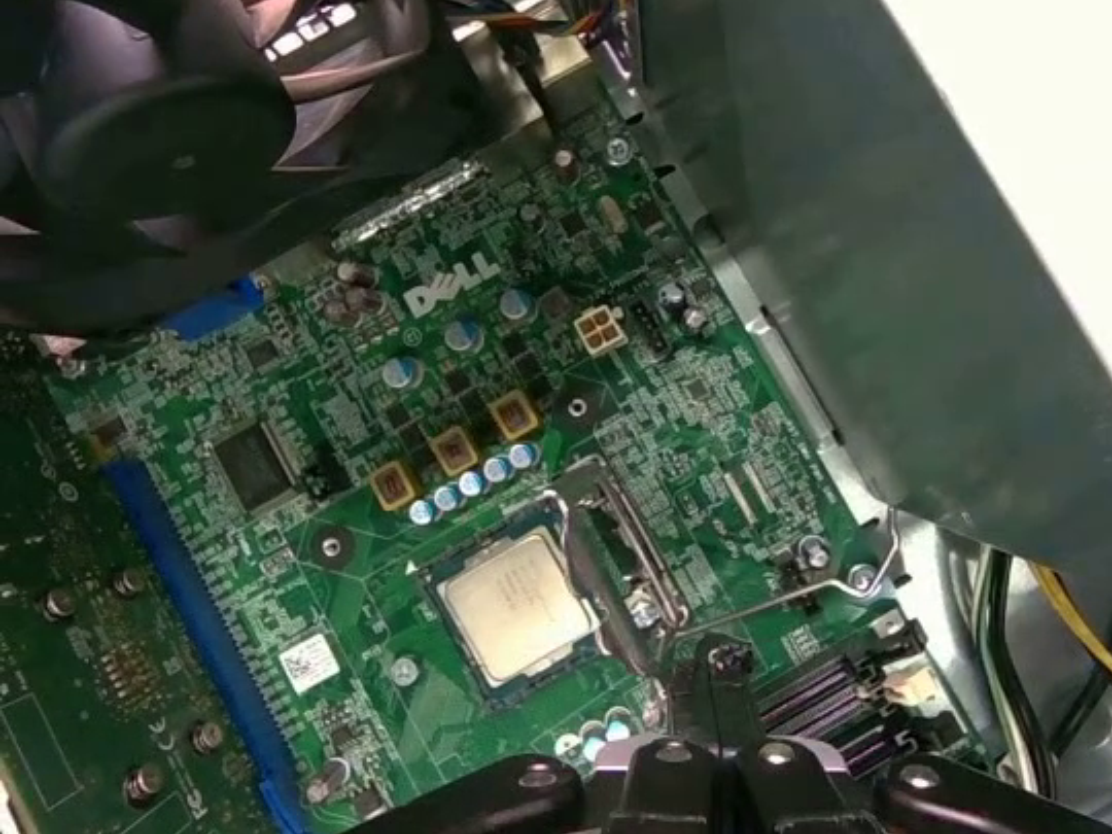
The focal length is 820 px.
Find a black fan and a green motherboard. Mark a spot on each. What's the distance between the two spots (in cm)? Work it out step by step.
Black fan: at (167, 161), depth ≈ 12.3 cm
Green motherboard: at (355, 449), depth ≈ 21.9 cm
Offset across the image ≈ 5.5 cm
Depth offset = 21.9 - 12.3 = 9.6 cm
Straight-line distance = √(offset across the image² + depth offset²) = √(5.5² + 9.6²) = 11.1 cm
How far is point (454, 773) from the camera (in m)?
0.211
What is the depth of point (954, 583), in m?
0.224
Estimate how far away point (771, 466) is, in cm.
21.8
